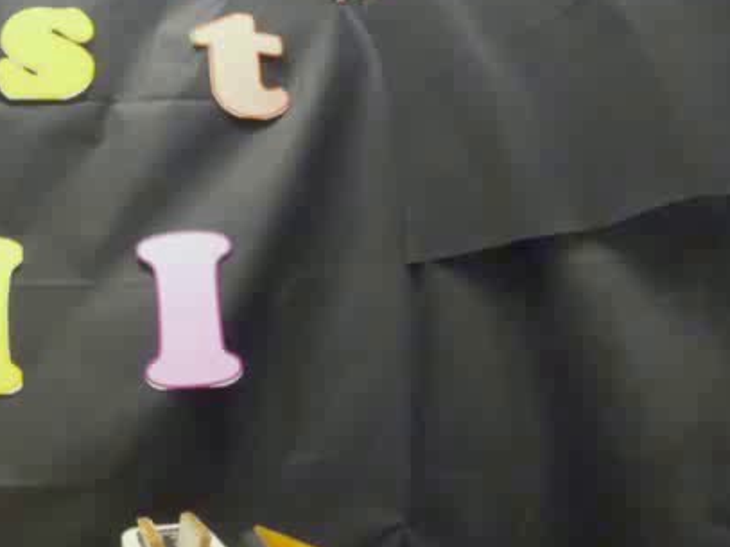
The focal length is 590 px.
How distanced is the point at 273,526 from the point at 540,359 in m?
0.552

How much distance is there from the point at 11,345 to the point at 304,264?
54.3 cm

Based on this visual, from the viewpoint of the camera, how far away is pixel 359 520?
98.8 cm

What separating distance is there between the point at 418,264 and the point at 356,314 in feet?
0.532

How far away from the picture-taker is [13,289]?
0.804 m

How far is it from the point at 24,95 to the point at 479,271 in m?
0.889

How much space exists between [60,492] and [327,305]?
1.937ft

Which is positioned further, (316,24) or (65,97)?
(316,24)

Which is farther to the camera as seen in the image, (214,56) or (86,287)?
(214,56)

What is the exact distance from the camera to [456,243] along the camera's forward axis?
1.013 m

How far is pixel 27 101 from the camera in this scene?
2.914 ft

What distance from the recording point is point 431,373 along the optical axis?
103.7cm

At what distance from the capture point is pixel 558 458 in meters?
0.794

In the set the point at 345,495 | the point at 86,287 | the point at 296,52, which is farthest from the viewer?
the point at 296,52

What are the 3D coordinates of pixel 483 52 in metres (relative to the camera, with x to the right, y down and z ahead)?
(0.254, -0.429, 0.958)

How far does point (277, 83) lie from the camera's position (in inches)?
44.60

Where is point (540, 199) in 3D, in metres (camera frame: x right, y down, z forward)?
(0.286, -0.126, 0.868)

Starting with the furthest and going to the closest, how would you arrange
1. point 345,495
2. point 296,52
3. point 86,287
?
point 296,52 → point 345,495 → point 86,287

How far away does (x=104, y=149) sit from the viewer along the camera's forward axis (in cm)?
94.2

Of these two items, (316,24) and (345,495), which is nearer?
(345,495)

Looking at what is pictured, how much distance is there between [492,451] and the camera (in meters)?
0.897

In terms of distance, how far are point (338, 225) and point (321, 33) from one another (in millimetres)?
518

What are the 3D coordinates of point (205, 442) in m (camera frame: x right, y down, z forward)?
(-0.253, 0.320, 0.896)
